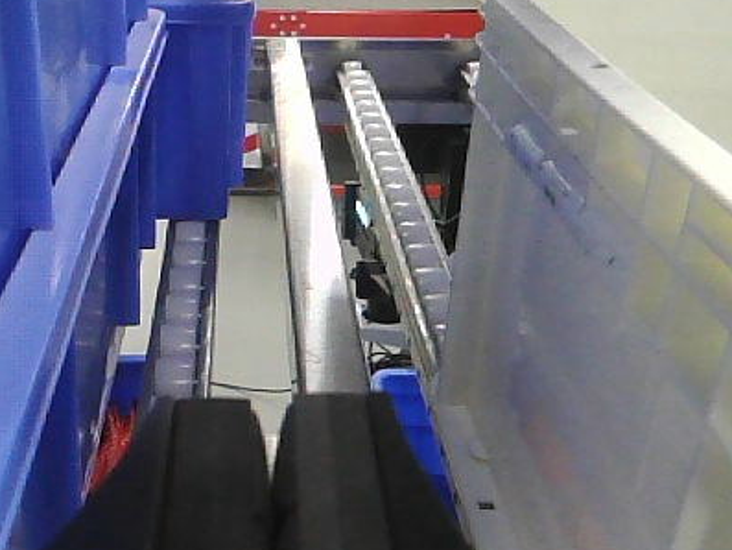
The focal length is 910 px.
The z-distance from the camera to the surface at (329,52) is 101.8 centimeters.
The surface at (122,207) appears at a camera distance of 47.6 centimeters.
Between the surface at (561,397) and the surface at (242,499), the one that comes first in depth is the surface at (242,499).
